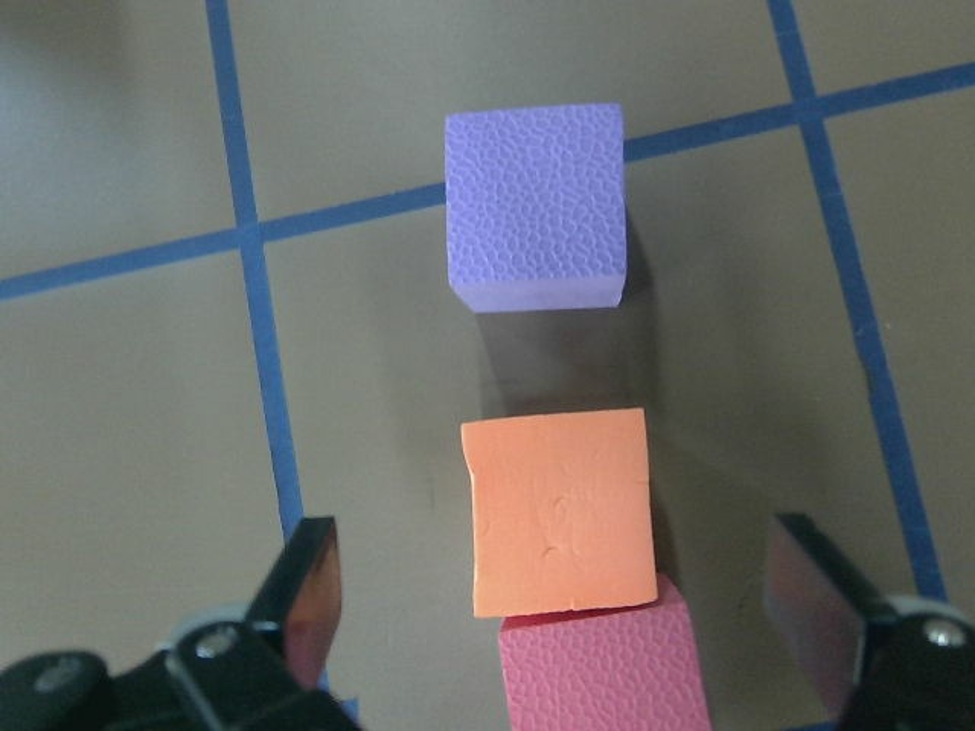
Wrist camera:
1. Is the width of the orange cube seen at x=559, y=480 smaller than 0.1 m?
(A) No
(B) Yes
B
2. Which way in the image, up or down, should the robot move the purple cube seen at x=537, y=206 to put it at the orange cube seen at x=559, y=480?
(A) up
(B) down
B
